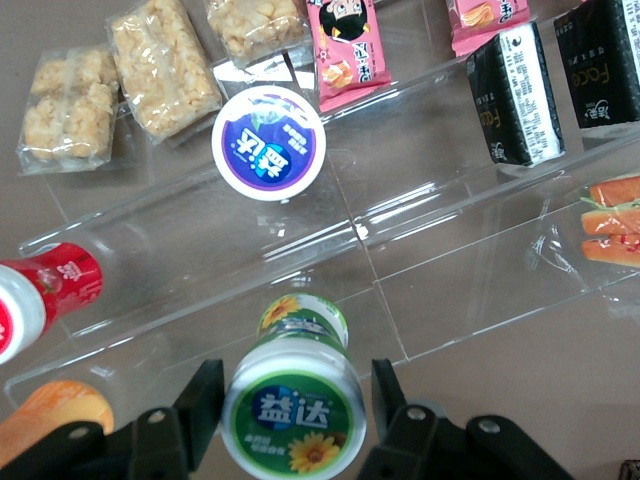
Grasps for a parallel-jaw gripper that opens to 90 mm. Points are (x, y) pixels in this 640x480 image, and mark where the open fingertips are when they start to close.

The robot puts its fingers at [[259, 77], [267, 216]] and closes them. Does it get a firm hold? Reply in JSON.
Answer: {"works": true}

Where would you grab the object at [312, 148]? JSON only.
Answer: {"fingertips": [[246, 210], [306, 83]]}

